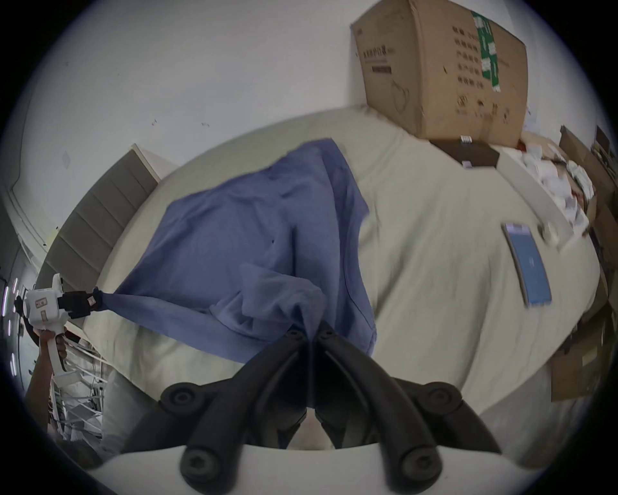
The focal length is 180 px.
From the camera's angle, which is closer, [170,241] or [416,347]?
[416,347]

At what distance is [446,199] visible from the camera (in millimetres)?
263

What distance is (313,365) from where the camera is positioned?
8.5cm

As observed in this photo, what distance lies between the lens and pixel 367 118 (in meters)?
0.593

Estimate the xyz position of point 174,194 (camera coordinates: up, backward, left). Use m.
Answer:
(0.228, -0.628, 0.578)

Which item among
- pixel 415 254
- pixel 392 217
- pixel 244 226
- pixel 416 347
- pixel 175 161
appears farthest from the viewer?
pixel 175 161

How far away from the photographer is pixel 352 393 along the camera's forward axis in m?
0.055

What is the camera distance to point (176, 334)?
0.218 m

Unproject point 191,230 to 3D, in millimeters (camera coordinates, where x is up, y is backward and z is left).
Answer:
(41, -375, 277)

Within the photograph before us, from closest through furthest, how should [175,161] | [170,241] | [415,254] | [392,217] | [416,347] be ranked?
[416,347], [415,254], [392,217], [170,241], [175,161]

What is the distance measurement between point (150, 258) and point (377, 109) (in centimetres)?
105.2

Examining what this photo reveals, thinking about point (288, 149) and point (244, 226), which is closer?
point (244, 226)

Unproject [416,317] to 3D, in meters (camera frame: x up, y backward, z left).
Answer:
(-0.079, -0.176, -0.122)

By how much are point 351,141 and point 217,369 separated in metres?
0.606

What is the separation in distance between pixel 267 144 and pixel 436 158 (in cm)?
57.9

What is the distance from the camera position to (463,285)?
17.6 cm

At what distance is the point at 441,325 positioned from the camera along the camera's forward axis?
0.160 meters

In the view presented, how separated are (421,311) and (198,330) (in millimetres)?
291

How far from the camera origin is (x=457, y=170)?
30.0cm

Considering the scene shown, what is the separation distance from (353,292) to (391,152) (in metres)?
0.379

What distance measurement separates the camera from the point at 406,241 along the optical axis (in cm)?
23.7

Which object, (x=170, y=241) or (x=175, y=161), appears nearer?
(x=170, y=241)

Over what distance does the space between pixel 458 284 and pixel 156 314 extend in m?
0.470
